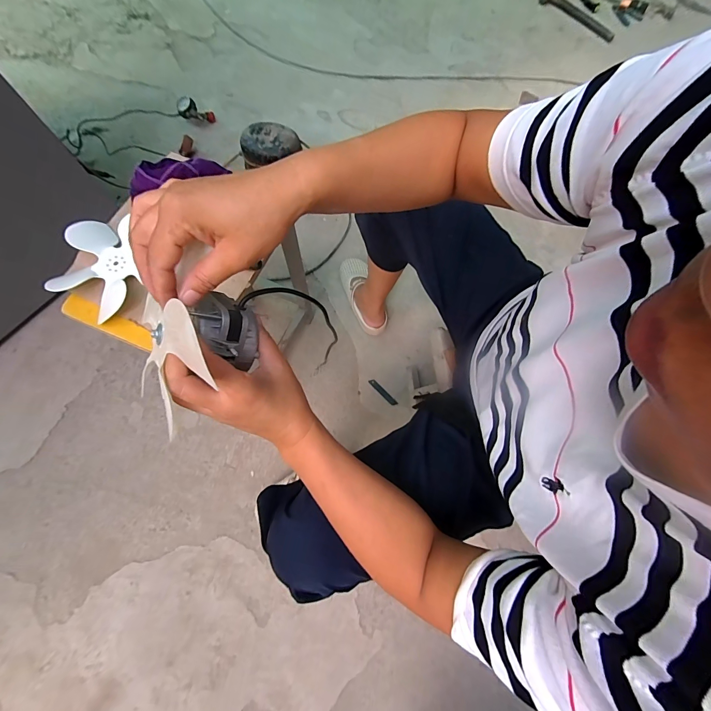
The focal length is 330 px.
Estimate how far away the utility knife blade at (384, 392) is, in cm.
91.7
